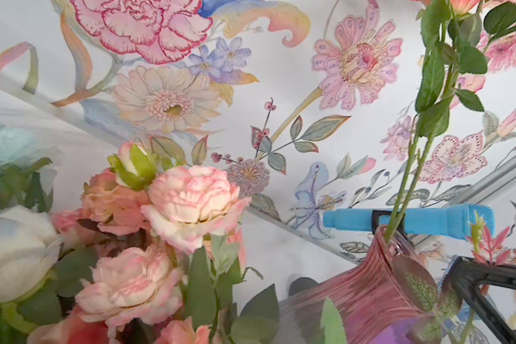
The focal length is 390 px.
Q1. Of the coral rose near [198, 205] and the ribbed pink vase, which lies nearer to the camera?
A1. the coral rose

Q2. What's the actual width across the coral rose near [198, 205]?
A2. 0.064 metres

